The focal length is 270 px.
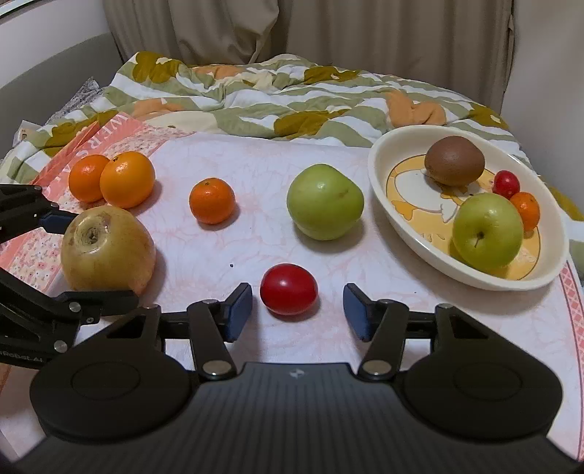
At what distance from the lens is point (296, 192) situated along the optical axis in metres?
0.181

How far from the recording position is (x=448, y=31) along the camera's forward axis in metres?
0.888

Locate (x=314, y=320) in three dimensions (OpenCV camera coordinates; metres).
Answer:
(0.012, 0.058, 0.158)

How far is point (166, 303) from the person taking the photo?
0.165 metres

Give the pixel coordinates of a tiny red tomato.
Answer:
(506, 183)

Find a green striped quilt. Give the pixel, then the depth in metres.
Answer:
(255, 98), 0.787 metres

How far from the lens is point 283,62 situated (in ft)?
3.461

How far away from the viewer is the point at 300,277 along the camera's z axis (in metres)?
0.136

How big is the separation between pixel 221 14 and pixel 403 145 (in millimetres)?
1287

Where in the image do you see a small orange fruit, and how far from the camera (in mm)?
(525, 210), 171 mm

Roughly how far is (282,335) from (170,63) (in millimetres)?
1132

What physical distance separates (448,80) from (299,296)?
56.93 inches

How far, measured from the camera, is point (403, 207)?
213 mm

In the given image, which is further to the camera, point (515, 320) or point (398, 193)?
point (398, 193)

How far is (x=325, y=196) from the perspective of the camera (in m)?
0.172

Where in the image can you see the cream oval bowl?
[379, 175]

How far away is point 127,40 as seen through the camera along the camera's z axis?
1.103 m

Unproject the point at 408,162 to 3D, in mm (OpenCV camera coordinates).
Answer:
(112, -61, 250)

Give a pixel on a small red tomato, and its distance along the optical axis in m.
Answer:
[288, 289], 0.132 m

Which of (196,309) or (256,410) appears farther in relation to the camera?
(196,309)

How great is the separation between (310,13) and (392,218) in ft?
4.238

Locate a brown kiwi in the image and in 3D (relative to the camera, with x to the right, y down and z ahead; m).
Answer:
(454, 160), at (0.142, -0.056, 0.209)

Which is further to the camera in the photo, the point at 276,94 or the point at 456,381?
the point at 276,94
